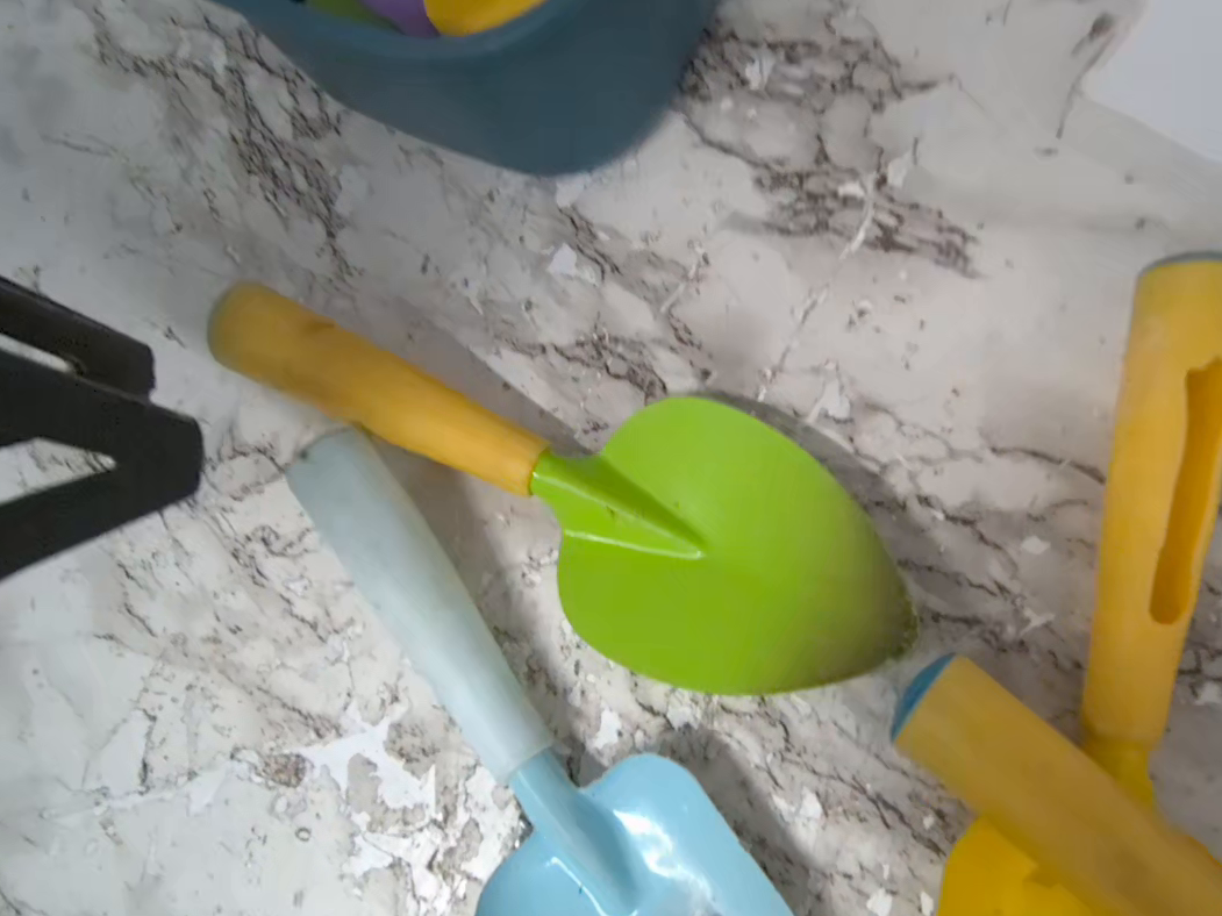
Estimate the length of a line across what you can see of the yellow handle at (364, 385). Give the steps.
Physical size ≈ 9.9 cm
Opposite edges: (213, 310), (532, 470)
Size in pixels = √((532 − 213)² + (470 − 310)²) = 357 px
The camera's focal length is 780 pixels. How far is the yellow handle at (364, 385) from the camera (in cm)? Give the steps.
Depth = focal length × physical size ÷ size in pixels = 780 × 9.9 ÷ 357 = 21.6 cm
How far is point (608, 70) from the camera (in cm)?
20.4
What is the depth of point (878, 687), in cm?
20.1
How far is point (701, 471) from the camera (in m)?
0.21
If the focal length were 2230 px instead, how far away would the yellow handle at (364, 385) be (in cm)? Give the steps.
Depth = focal length × physical size ÷ size in pixels = 2230 × 9.9 ÷ 357 = 61.8 cm
